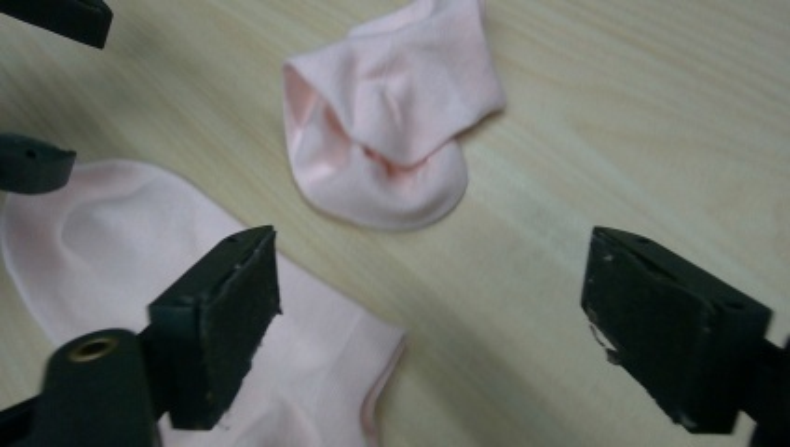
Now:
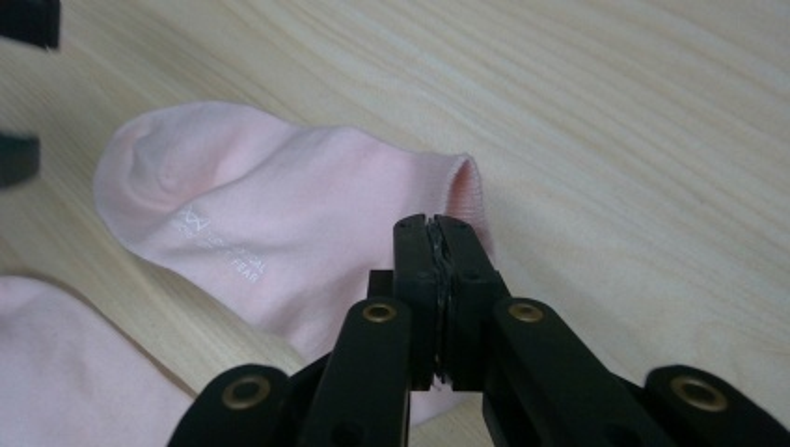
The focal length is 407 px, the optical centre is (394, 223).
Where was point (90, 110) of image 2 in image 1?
[196, 35]
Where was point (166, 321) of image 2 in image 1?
[262, 199]
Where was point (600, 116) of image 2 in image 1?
[664, 31]
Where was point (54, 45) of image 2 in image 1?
moved
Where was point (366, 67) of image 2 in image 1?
out of view
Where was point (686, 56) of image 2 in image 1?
out of view
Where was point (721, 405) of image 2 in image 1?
on the gripper
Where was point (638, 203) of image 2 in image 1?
[704, 101]
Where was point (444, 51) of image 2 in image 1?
out of view
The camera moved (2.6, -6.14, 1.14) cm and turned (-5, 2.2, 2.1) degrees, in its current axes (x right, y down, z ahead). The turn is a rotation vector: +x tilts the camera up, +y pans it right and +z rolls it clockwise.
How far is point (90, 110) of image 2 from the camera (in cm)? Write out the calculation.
In image 1: (196, 35)
Lens distortion: small
Without the rotation = (196, 35) rotated by (5, -2.2, -2.1) degrees = (159, -6)
Parallax in y = -6 - 110 = -116 px
Pixels from centre = -6 - 223 = -229 px
Depth = (focal length * move down - pixels from centre * move ahead) / parallax = (407 * (-6.14) - (-229) * 1.14) / (-116) = (-2498.98 - (-261.06)) / (-116) = -2237.92 / (-116) = 19.3 cm
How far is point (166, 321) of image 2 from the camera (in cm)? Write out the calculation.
In image 1: (262, 199)
Lens distortion: small
Without the rotation = (262, 199) rotated by (5, -2.2, -2.1) degrees = (242, 168)
Parallax in y = 168 - 321 = -153 px
Pixels from centre = 168 - 223 = -55 px
Depth = (focal length * move down - pixels from centre * move ahead) / parallax = (407 * (-6.14) - (-55) * 1.14) / (-153) = (-2498.98 - (-62.7)) / (-153) = -2436.28 / (-153) = 15.9 cm
